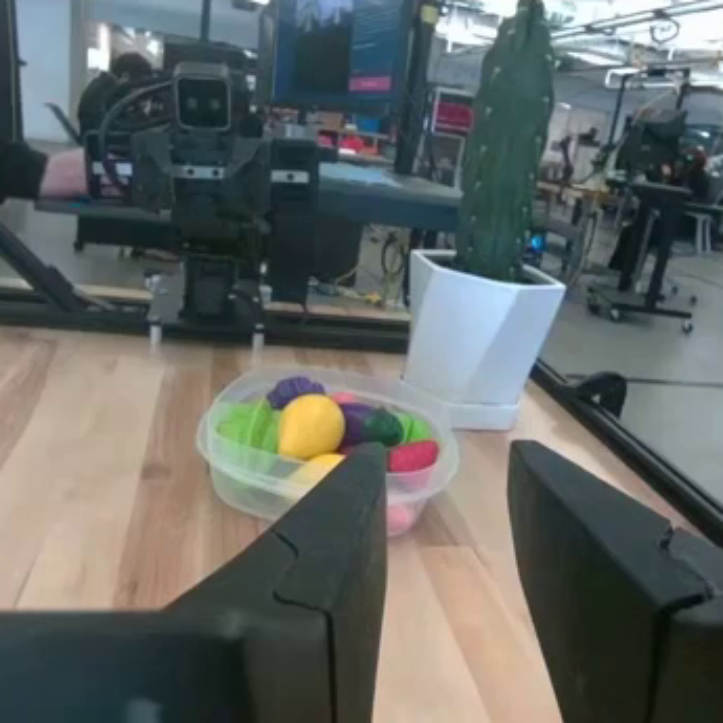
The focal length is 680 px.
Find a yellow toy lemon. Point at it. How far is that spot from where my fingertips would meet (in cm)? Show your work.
Where the fingertips would meet: at (450, 464), depth ≈ 10.9 cm
Yellow toy lemon: at (313, 418), depth ≈ 43.9 cm
Ahead = object depth − fingertip depth = 43.9 − 10.9 = 33.0 cm
Right of the fingertips ≈ -5.6 cm
Down from the fingertips ≈ 2.6 cm
Total distance = √(ahead² + right² + down²) = √(33.0² + (-5.6)² + 2.6²) = 33.6 cm
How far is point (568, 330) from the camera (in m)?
4.361
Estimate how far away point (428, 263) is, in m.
0.588
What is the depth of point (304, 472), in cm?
41.2
